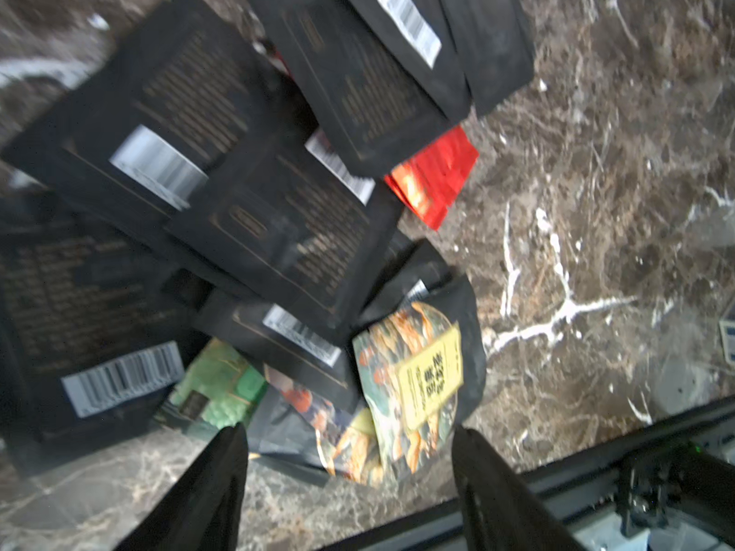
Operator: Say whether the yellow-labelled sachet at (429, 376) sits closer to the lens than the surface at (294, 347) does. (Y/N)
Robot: N.
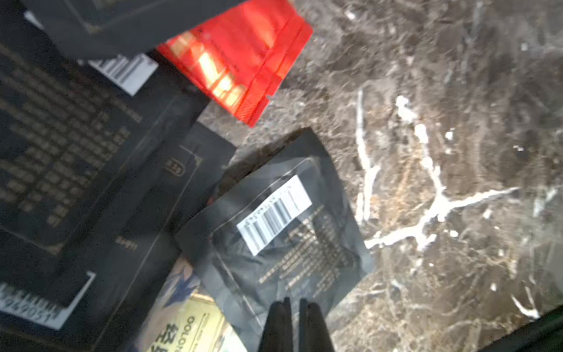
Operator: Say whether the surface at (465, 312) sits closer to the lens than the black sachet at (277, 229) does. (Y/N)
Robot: N.
